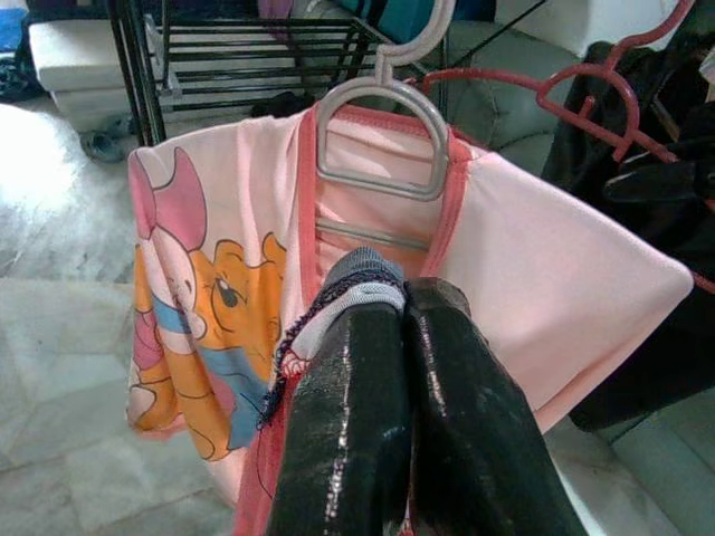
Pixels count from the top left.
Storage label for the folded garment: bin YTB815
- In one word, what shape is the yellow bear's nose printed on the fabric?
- Oval
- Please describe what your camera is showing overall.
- A light pink garment with darker pink trim and a cartoon print hangs on a grey hanger, with your dark gripper fingers in front of it. Behind it are a black wire rack, a red hanger and some dark fabric. The floor is pale and shiny, with tile lines visible.
- Estimate the camera's range to the spot at pixel (426,346). (Unit: centimetres)
- It's 7.0 cm away.
- How far is the pink cartoon shirt at pixel (222,279) from me, looking through this camera? (Unit: centimetres)
- Around 37.5 cm.
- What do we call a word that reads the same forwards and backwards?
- A word that reads the same in both directions is called a palindrome.
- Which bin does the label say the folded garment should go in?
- Bin YTB815
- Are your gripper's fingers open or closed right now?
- Closed, or very nearly so
- Is the spot at pixel (589,151) or the spot at pixel (337,250) the nearer one?
- It's the spot at pixel (337,250).
